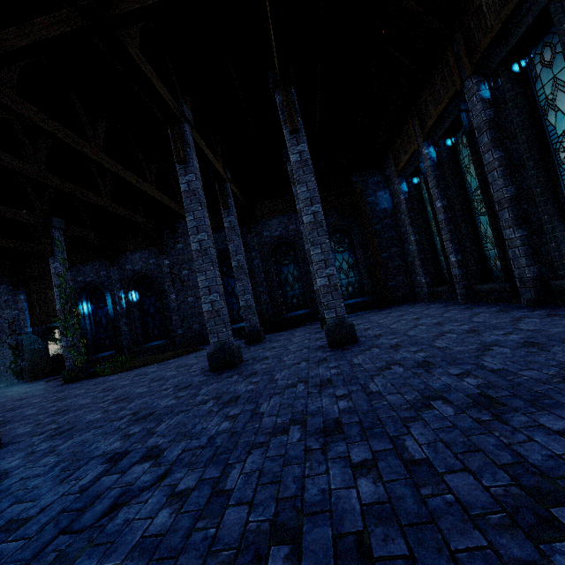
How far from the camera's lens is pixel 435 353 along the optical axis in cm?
462

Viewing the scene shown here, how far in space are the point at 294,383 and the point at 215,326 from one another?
325 cm

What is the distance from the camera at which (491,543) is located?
1.37m

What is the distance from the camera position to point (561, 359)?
331 centimetres

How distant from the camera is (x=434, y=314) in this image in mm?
8570

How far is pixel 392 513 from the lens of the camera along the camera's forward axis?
167 centimetres

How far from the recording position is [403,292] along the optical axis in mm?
14234

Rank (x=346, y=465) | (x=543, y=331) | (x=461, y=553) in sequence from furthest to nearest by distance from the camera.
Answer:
(x=543, y=331), (x=346, y=465), (x=461, y=553)

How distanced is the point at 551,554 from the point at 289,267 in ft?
46.6

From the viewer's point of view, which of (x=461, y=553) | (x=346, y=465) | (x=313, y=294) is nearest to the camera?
(x=461, y=553)

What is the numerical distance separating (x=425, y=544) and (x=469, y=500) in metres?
0.41

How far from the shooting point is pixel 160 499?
230 centimetres

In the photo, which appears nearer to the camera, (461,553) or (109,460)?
(461,553)

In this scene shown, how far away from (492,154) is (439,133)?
2.77m

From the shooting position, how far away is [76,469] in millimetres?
3268

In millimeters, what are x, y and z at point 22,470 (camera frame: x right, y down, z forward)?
(-3266, 2357, 3549)

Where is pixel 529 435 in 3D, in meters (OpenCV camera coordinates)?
(1.83, 1.14, 2.09)

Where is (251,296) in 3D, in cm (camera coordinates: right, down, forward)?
(-126, 55, 1133)

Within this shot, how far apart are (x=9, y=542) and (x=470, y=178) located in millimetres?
11403

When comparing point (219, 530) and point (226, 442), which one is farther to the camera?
point (226, 442)

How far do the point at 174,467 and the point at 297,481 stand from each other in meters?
1.42

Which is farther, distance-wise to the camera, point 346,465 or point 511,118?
point 511,118

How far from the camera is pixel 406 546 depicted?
1448 mm
